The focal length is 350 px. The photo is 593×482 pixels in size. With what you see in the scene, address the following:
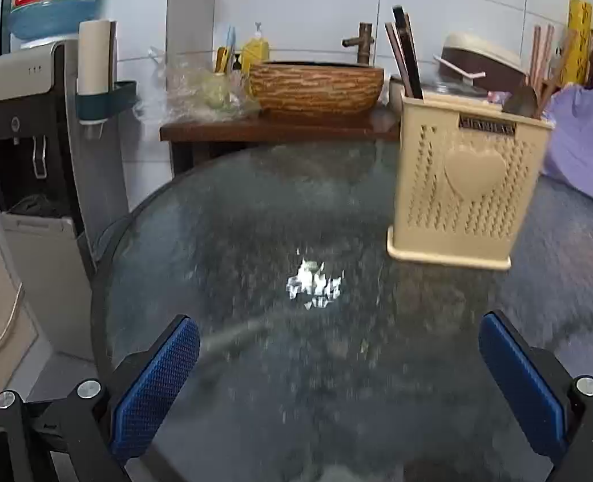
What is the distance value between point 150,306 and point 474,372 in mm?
256

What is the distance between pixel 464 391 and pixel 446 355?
0.04m

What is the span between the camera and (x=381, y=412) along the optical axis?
19.3 cm

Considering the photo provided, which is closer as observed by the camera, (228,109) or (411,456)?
(411,456)

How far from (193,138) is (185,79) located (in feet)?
0.54

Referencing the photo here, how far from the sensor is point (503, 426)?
0.554ft

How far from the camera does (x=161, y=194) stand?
18.48 inches

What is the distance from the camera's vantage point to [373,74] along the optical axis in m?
0.81

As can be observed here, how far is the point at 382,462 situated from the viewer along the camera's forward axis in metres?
0.16

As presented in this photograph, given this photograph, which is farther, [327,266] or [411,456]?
[327,266]

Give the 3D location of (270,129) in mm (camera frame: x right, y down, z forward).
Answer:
(-65, -263, 805)

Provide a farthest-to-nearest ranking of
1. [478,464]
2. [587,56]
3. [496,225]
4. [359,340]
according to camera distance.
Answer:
[587,56]
[496,225]
[359,340]
[478,464]

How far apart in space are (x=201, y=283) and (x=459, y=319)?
223 millimetres

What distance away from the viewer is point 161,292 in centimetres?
29.2

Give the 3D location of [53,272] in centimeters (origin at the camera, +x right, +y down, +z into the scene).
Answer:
(-68.0, 10.1, 80.3)

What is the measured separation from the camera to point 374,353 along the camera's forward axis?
0.24 m

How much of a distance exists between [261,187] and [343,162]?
0.18m

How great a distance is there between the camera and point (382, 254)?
0.34 m

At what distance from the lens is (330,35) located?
3.497 feet

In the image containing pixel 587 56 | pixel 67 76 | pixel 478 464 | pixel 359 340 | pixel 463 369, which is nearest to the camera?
pixel 478 464

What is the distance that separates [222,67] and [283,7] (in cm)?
30.3

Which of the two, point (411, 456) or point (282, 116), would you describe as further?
point (282, 116)

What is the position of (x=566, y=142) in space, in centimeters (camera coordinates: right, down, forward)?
(68.1, -24.1, 66.9)
